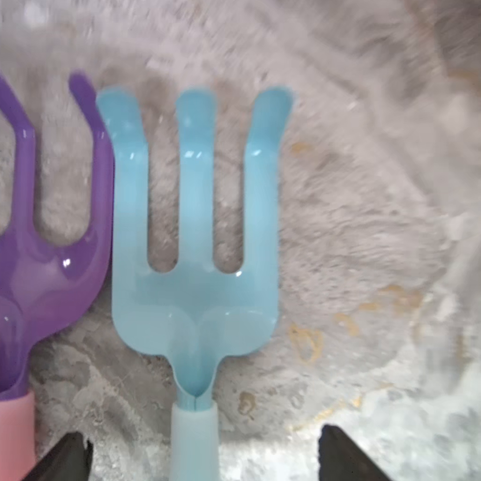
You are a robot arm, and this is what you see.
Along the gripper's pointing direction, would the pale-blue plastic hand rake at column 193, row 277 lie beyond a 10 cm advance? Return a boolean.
false
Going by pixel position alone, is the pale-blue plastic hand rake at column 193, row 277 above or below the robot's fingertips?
above
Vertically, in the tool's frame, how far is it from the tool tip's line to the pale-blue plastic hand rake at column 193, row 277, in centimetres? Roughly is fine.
up: 3
